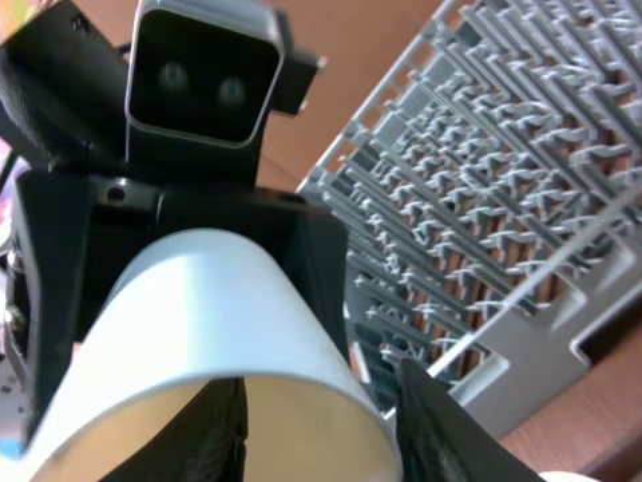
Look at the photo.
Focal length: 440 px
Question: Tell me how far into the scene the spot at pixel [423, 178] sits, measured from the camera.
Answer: 610 mm

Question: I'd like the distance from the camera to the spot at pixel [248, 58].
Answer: 131 mm

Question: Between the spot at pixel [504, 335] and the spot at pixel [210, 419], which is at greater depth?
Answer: The spot at pixel [504, 335]

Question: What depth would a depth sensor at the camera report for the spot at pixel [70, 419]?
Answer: 69 mm

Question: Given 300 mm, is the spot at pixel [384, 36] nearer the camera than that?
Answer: No

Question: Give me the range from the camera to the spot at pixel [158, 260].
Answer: 118 mm

